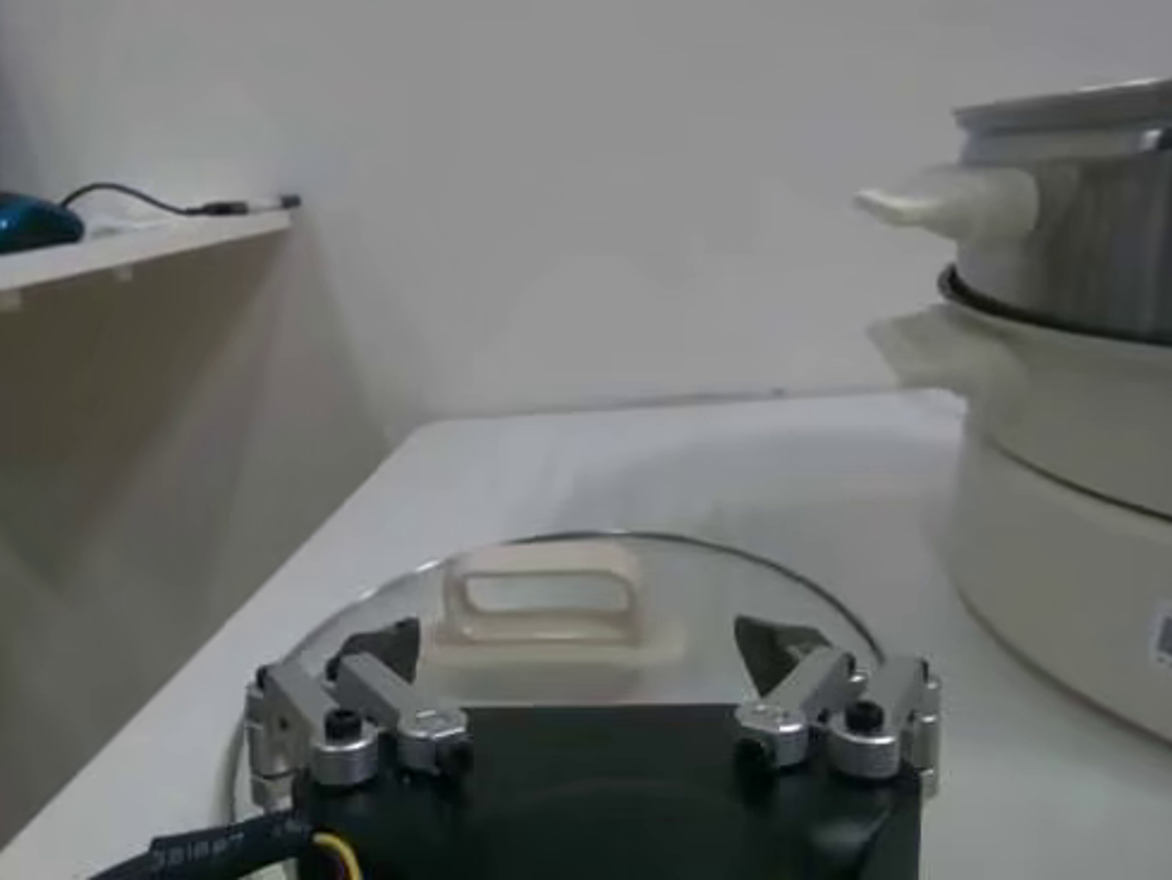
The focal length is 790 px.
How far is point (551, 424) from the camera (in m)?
0.691
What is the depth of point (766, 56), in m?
0.597
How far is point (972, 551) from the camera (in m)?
0.347
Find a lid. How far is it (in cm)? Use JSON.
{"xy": [591, 615], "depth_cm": 33.0}
